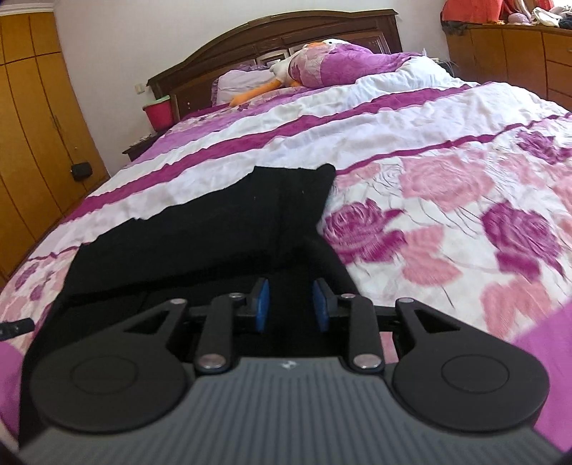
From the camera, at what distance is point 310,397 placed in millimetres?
45

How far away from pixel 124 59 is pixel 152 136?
35.32 inches

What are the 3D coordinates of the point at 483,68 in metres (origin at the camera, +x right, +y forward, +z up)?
(1.419, 1.312, 1.132)

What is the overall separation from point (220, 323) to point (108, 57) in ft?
9.150

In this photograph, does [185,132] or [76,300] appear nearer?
[76,300]

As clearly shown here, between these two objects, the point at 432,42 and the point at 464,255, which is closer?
the point at 464,255

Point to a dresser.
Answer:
(514, 61)

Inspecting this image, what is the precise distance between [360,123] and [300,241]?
12.62 inches

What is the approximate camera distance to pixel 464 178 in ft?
0.805

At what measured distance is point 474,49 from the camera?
131.8 centimetres

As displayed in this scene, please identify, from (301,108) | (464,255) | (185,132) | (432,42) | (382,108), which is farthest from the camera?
(432,42)

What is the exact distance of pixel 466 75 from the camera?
1572mm

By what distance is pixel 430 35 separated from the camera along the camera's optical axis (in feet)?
5.310

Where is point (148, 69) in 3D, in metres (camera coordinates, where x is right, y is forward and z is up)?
(-1.225, 1.801, 1.334)

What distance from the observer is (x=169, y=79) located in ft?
6.018

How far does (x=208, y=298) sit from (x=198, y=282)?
26 millimetres

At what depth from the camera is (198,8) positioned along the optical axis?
1542 mm

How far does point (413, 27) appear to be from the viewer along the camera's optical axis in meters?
1.600
